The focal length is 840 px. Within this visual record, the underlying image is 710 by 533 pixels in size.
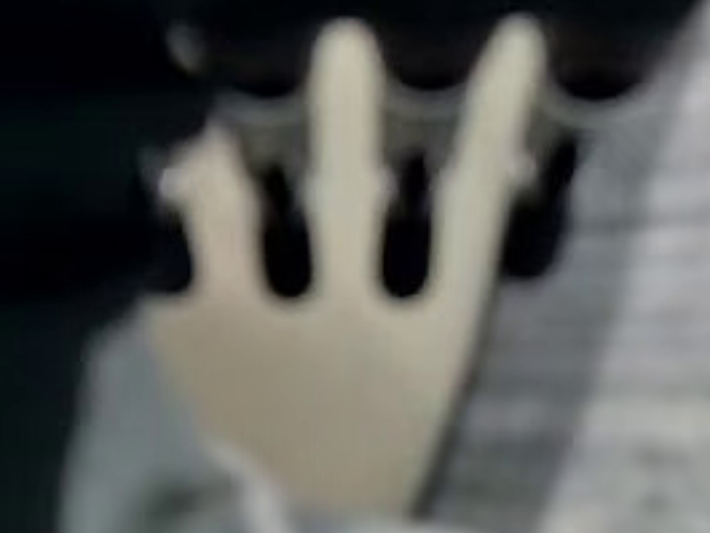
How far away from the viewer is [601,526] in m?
0.343

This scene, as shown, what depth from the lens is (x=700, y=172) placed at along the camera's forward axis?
0.434m

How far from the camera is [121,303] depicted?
0.242 feet

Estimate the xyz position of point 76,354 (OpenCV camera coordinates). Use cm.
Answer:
(-2.4, 0.8, 7.2)

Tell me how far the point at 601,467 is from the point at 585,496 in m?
0.015

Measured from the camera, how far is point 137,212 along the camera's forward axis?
7.5 centimetres

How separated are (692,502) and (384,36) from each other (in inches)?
11.42

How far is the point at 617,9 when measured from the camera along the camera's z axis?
0.301 feet

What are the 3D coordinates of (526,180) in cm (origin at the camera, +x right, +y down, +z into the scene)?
(2.6, -1.2, 13.1)

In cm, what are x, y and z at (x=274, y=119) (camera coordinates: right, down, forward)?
(-1.2, -2.2, 13.7)

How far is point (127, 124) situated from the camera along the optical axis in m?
0.068

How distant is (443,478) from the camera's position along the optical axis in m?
0.405

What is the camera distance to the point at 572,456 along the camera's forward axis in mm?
371

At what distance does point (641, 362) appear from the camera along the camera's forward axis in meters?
0.382
